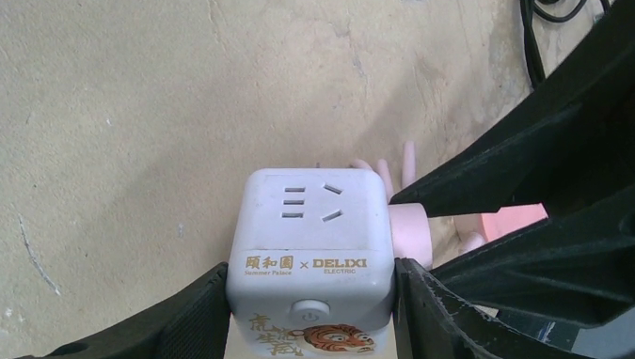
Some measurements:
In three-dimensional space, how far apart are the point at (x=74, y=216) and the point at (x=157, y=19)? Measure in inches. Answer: About 4.0 in
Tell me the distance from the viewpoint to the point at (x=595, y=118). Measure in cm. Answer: About 15.0 cm
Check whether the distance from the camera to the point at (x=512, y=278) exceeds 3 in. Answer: Yep
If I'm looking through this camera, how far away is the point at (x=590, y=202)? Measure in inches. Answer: About 6.4 in
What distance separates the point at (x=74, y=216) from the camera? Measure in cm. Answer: About 17.9 cm
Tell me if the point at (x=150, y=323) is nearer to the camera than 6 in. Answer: Yep
